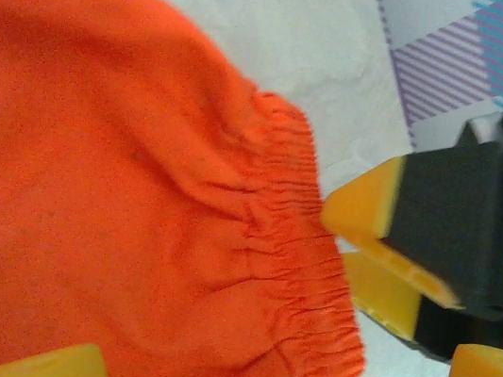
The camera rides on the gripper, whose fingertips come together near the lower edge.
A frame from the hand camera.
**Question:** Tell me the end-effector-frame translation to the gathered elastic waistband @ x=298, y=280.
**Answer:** 1.0 centimeters right, 2.6 centimeters down, 7.5 centimeters forward

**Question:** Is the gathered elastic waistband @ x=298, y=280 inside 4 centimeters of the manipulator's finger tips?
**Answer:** no

